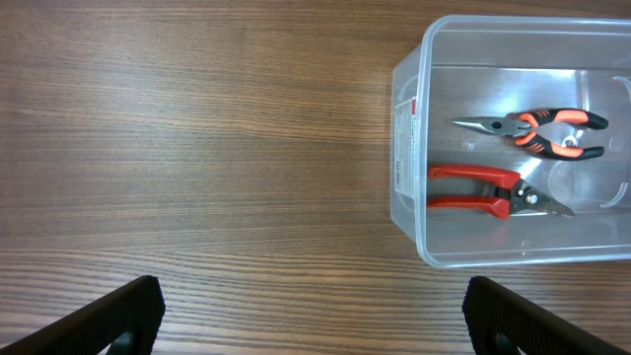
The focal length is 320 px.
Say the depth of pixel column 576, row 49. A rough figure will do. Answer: 12 inches
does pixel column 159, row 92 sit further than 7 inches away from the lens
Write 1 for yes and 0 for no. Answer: 1
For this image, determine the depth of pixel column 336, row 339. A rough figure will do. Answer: 14 inches
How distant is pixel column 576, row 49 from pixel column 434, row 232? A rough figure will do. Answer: 9 inches
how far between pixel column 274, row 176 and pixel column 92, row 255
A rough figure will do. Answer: 8 inches
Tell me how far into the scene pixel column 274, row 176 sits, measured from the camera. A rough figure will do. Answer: 13 inches
